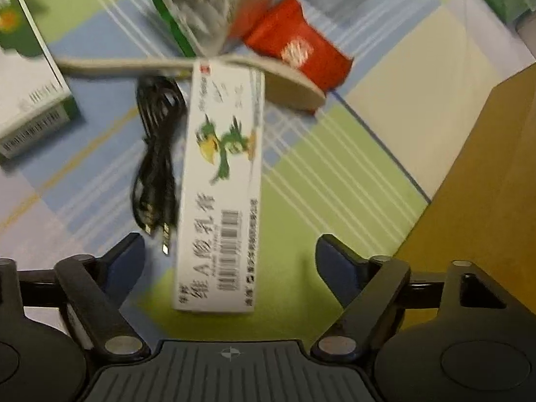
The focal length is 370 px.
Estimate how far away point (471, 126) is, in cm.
24.2
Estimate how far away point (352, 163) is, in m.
0.211
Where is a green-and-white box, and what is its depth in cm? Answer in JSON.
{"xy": [12, 92], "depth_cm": 14.8}
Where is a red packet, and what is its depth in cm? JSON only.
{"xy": [283, 35], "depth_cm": 20.5}
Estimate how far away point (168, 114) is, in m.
0.184
